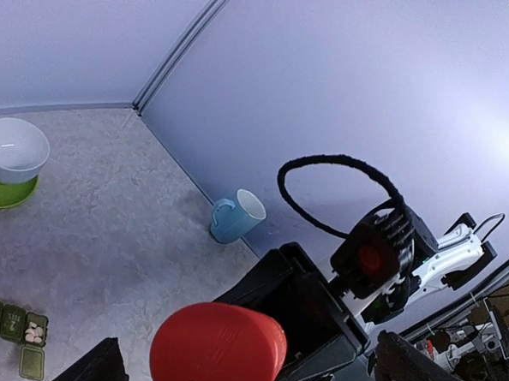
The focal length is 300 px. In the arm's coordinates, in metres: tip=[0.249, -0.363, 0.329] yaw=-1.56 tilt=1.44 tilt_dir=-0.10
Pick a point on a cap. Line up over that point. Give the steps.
Cap: pixel (218, 354)
Where the gripper would land: (216, 371)
Offset right in the image ~ -0.001 m
Offset up in the image ~ 0.006 m
Image right, in the arm's axes = (cos(yaw), sin(yaw)) = (cos(-1.56), sin(-1.56)) = (0.011, -1.000)
Image up, in the arm's axes = (-sin(yaw), cos(yaw)) = (1.000, 0.011)
Move = offset right * image right + offset up * image up = -0.001 * (0.011, -1.000) + 0.006 * (1.000, 0.011) = (0.006, 0.001) m
Goal = tip + move = (0.249, -0.363) + (0.006, 0.001) = (0.255, -0.362) m
Length of the move = sqrt(0.006**2 + 0.001**2) = 0.006 m
Lined up before the move (within 0.02 m)? 0.006 < 0.02, so yes
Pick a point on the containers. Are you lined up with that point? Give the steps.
Containers: pixel (11, 324)
Where the gripper would land: (216, 371)
Offset right in the image ~ -0.101 m
Offset up in the image ~ 0.081 m
Image right, in the arm's axes = (cos(yaw), sin(yaw)) = (cos(-1.56), sin(-1.56)) = (0.011, -1.000)
Image up, in the arm's axes = (-sin(yaw), cos(yaw)) = (1.000, 0.011)
Move = offset right * image right + offset up * image up = -0.101 * (0.011, -1.000) + 0.081 * (1.000, 0.011) = (0.080, 0.102) m
Goal = tip + move = (0.249, -0.363) + (0.080, 0.102) = (0.329, -0.261) m
Length of the move = sqrt(0.080**2 + 0.102**2) = 0.130 m
Lined up (within 0.02 m)? 0.130 >= 0.02, so no
